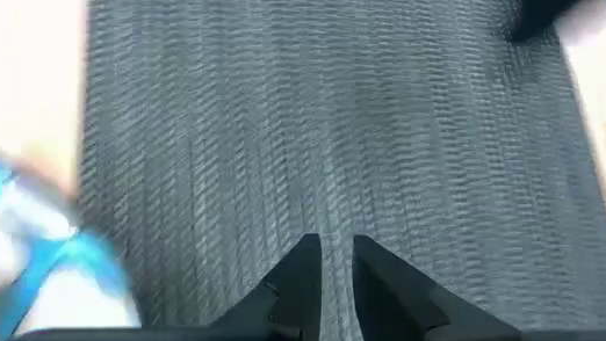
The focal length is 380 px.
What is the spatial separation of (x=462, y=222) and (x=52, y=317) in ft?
0.73

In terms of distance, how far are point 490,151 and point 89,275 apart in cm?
24.9

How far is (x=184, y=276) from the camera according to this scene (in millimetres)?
176

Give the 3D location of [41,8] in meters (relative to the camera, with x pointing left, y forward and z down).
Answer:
(0.132, 0.190, -0.081)

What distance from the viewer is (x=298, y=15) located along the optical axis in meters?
0.24

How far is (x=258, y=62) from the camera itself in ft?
0.73

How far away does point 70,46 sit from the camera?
18.9cm

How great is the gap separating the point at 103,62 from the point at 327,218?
14.2 cm

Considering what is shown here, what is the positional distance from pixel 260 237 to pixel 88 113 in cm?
10.4

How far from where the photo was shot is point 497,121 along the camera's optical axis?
0.888 ft

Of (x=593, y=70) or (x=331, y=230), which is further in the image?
(x=593, y=70)

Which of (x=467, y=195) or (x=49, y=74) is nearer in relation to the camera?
(x=49, y=74)

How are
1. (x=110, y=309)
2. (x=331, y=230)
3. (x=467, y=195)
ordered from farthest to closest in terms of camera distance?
(x=467, y=195)
(x=331, y=230)
(x=110, y=309)

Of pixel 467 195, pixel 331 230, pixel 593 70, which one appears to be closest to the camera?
pixel 331 230

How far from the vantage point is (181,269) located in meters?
0.18

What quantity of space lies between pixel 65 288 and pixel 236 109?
117 mm

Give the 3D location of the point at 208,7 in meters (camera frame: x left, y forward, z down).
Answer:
(0.055, 0.221, -0.094)

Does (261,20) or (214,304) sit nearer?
(214,304)

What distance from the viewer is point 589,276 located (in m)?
0.26

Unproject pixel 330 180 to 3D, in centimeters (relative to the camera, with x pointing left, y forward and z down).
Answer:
(-1.6, 21.5, 0.6)

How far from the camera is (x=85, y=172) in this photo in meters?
0.17

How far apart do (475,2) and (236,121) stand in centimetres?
22.2

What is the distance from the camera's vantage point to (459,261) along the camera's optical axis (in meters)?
0.23
